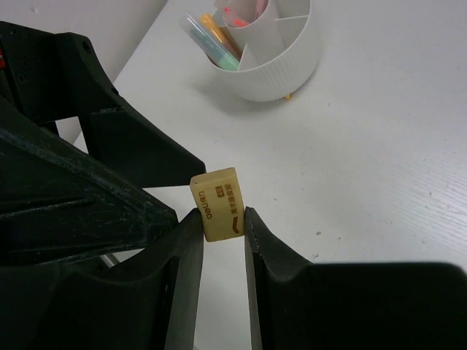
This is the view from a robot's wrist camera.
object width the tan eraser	0.8 in
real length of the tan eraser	1.4 in
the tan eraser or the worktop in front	the tan eraser
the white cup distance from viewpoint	13.5 in
